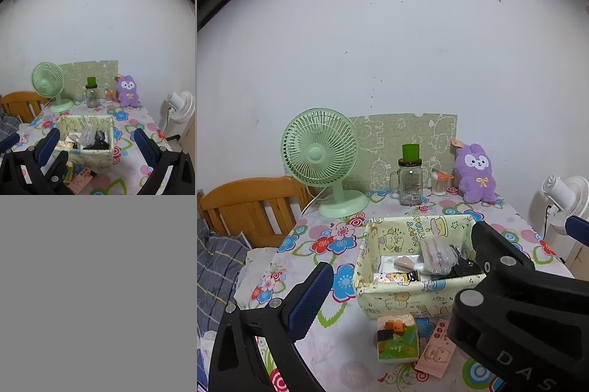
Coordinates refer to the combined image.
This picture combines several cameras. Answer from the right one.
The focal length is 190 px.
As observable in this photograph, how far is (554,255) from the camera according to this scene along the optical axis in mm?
308

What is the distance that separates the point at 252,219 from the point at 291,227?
0.247 metres

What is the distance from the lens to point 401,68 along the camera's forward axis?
21.09 inches

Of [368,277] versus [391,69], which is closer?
[368,277]

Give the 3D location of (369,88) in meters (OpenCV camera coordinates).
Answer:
(-0.087, -0.373, 0.568)

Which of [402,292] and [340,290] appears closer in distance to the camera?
[402,292]

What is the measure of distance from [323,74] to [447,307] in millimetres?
755

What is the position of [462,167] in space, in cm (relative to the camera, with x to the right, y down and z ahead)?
(23.2, -10.0, 59.6)

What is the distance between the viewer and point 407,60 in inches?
20.46

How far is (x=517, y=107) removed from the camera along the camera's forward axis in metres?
0.570

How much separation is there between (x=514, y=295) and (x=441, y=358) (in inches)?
8.51

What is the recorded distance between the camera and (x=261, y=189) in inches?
26.45

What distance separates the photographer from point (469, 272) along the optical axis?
235 mm

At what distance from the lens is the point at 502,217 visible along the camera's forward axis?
48.0 centimetres

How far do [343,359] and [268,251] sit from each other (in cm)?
52.0

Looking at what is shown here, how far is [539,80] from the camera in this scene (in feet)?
1.640

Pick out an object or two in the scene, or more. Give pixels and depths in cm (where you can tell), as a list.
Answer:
- cotton-swab tub (440, 185): 62.8 cm
- green desk fan (319, 159): 43.4 cm
- pink packet (436, 352): 17.8 cm
- wooden headboard (247, 204)
- purple plush rabbit (476, 172): 56.6 cm
- pale yellow fabric box (413, 298): 21.1 cm

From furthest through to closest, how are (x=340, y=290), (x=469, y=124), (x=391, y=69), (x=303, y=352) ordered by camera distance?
(x=469, y=124) > (x=391, y=69) > (x=340, y=290) > (x=303, y=352)
